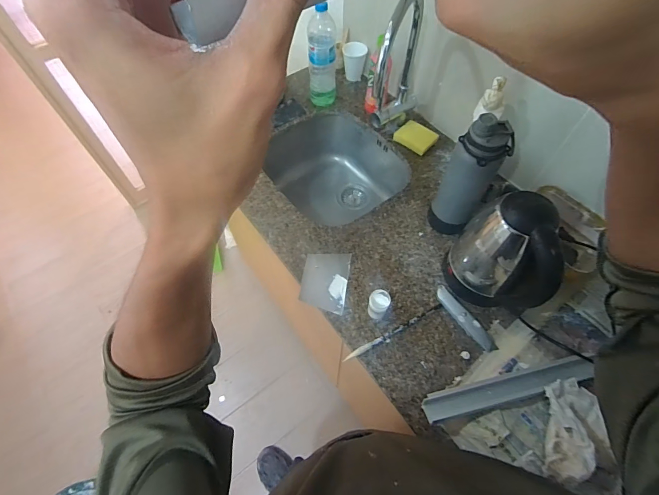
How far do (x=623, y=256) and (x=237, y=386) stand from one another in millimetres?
1531

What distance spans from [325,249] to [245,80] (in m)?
0.696

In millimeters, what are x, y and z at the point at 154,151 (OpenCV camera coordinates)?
(-63, -35, 124)

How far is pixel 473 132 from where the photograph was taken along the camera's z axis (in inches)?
24.01

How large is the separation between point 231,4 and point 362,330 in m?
0.652

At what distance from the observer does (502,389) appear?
2.024 feet

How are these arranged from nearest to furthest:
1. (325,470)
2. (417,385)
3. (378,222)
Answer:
1. (325,470)
2. (417,385)
3. (378,222)

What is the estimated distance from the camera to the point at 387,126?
0.992 metres

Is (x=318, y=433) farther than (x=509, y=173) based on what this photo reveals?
Yes

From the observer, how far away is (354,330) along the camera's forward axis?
71.1 cm

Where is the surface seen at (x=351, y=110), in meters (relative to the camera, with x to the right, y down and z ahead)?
(0.065, -0.416, 1.047)

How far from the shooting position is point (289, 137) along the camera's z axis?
1.147 m

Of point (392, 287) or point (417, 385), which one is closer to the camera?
point (417, 385)

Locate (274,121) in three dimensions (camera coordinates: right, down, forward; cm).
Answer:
(-16.0, -36.9, 100.7)

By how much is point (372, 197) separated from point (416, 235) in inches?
14.73

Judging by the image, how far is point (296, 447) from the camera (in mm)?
1425

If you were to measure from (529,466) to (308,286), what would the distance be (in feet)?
1.606

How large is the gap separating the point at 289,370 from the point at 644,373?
139.0 centimetres

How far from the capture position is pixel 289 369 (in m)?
1.497

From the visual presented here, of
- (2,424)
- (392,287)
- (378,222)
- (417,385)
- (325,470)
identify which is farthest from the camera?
(2,424)

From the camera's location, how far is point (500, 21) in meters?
0.099

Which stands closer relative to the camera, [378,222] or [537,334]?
[537,334]

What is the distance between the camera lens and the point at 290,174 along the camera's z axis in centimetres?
119.7
